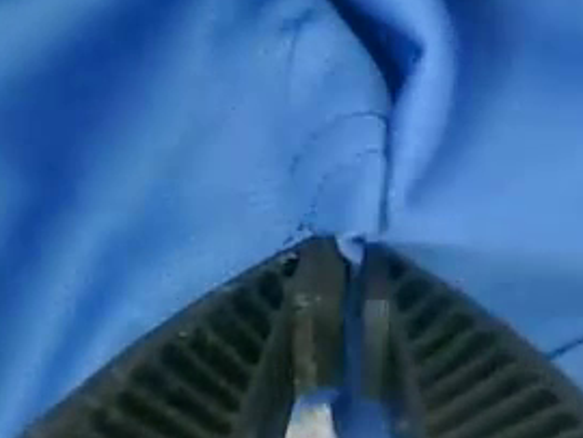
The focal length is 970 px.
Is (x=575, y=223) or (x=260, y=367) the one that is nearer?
(x=260, y=367)

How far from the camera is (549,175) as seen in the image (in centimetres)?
14.3

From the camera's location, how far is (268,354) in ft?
0.36

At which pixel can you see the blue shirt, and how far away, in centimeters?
(130, 134), 13.9 centimeters

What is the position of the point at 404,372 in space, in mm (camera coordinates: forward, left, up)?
(108, -12, -17)

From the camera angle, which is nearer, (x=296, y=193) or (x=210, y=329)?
(x=210, y=329)

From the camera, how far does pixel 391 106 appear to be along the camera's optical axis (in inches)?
5.56

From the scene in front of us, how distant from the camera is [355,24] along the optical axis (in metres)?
0.14

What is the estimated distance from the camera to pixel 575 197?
14.4 centimetres

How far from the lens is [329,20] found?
0.457 ft

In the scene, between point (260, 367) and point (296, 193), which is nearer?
point (260, 367)

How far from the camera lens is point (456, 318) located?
0.11m

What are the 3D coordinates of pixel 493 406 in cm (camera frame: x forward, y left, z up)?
(10.0, -2.1, -1.9)

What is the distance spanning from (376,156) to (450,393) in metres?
0.04

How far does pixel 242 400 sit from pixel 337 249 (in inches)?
1.33

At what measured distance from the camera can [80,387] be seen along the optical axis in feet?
0.33
